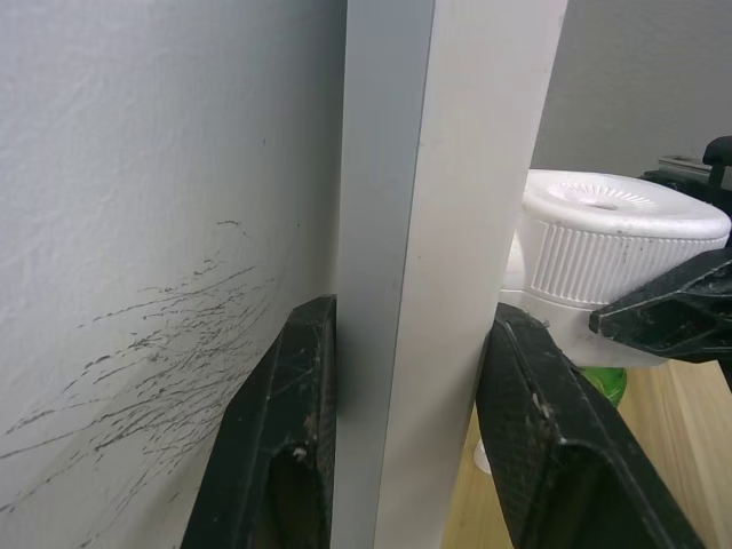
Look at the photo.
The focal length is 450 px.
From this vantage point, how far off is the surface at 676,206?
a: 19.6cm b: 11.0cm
b

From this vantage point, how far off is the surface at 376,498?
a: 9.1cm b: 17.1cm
a

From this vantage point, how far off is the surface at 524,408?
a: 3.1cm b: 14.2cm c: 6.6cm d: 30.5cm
c

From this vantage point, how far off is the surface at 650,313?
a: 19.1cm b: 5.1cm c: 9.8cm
c

